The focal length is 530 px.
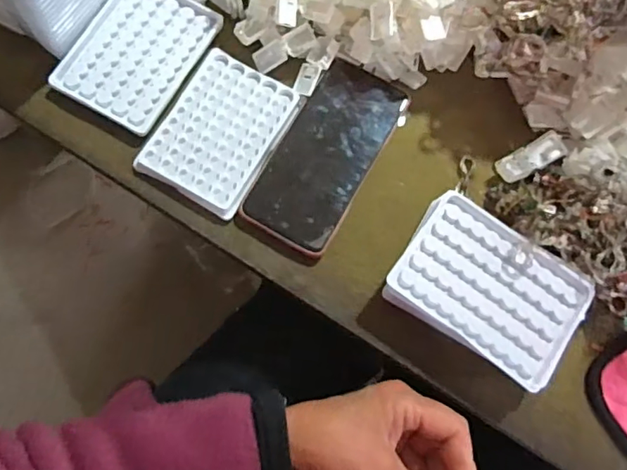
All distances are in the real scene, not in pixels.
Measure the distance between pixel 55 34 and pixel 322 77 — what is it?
218 mm

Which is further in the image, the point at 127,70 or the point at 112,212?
the point at 112,212

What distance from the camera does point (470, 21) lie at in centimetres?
42.3

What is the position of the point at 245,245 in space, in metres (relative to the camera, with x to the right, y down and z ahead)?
(-0.054, 0.009, 0.419)

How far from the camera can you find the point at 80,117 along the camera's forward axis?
0.43 metres

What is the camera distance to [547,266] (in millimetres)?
415

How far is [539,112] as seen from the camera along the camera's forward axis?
463 millimetres

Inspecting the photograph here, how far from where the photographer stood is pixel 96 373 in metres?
1.06

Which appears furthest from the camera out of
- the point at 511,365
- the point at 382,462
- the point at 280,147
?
the point at 280,147

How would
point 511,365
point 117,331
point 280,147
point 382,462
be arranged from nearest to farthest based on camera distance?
1. point 382,462
2. point 511,365
3. point 280,147
4. point 117,331

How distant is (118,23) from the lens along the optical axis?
451mm

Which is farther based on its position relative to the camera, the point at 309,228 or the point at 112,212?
the point at 112,212

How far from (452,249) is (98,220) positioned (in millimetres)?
940

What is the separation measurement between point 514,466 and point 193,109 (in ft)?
1.46

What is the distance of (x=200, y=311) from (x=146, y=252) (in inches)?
7.55

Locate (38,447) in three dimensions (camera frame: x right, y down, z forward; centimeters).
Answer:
(-17.5, 13.6, 32.8)

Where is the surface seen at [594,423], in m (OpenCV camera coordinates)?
(0.212, 0.142, 0.420)

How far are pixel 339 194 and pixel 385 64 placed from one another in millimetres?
121

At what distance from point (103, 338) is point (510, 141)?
913 mm

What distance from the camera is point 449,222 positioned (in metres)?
0.42

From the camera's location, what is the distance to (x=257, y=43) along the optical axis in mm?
459

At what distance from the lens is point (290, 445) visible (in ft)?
1.11
